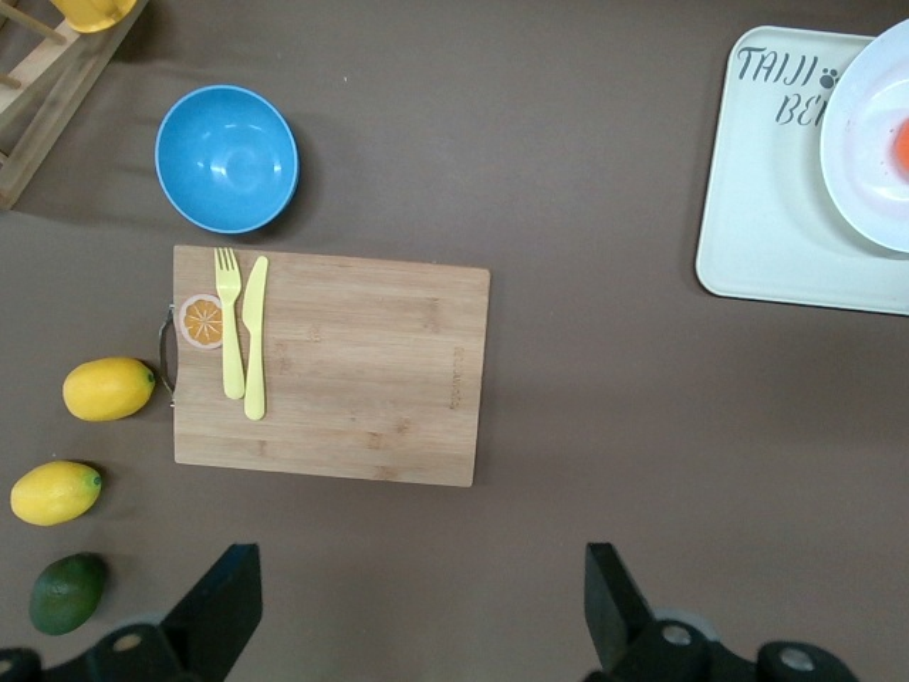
1. At what distance from the camera does the dark green fruit appear?
22.9 inches.
2. Is the dark green fruit small enough across to fit a 1 inch opening? Return a boolean.
False
3. the blue bowl, width
5.2 inches.
4. The orange at pixel (200,313) — how wide is it in reality?
1.9 inches.
